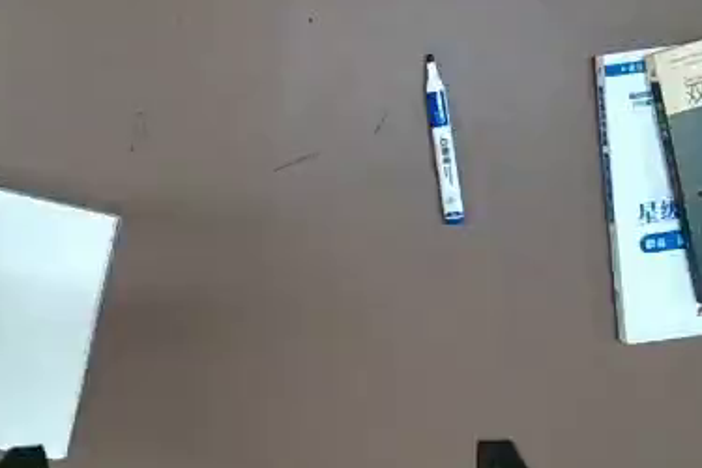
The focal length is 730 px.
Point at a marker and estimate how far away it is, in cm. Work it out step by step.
Pixel: (438, 96)
Edge pixels: (430, 54), (455, 223)
Size in the image = √((455 - 430)² + (223 - 54)²) = 171 px
Actual size ≈ 13.7 cm
Distance = focal length · actual size / size in the image = 730 · 13.7 / 171 = 58.5 cm
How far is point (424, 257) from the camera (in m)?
0.598
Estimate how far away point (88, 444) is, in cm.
60.5
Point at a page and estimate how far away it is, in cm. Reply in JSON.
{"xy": [17, 268], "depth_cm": 57.8}
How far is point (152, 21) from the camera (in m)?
0.575
